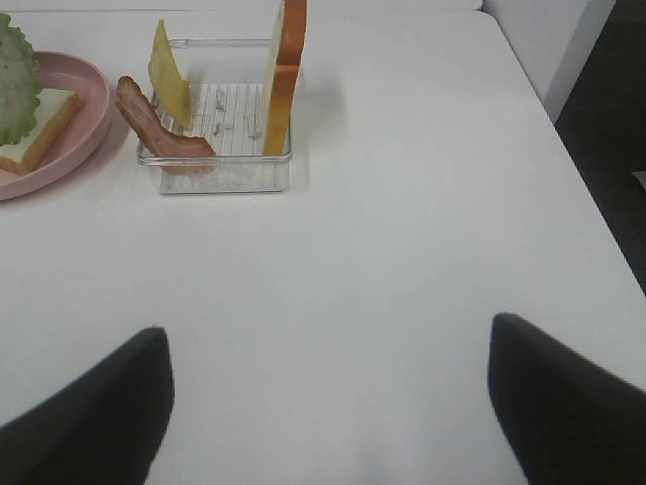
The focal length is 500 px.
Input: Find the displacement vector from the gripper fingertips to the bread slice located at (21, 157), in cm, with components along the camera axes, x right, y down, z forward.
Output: (-27.3, -9.2, 34.1)
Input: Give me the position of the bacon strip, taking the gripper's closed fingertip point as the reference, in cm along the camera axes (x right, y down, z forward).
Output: (-13.9, -10.2, 32.6)
